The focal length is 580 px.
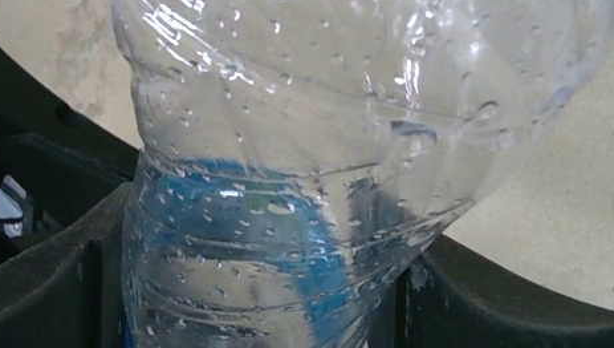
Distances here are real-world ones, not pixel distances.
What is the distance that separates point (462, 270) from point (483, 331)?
0.03m

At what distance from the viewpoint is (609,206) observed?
0.25m

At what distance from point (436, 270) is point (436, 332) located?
0.01m

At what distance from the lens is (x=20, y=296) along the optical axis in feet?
0.25

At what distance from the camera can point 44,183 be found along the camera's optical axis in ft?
0.54

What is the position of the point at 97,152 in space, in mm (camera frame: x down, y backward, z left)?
(-6, -165, 62)

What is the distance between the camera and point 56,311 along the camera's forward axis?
78mm

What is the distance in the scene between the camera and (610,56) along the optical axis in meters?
0.24

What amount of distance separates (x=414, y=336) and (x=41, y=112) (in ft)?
0.40

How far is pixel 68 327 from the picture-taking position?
0.273ft

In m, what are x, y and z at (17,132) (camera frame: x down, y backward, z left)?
(-0.011, -0.152, 0.080)

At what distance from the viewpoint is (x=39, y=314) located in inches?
2.83

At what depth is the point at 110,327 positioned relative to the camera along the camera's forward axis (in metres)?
0.11

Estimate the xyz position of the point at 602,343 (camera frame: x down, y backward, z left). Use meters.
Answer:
(0.013, -0.048, -0.023)

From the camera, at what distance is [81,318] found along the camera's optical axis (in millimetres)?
89
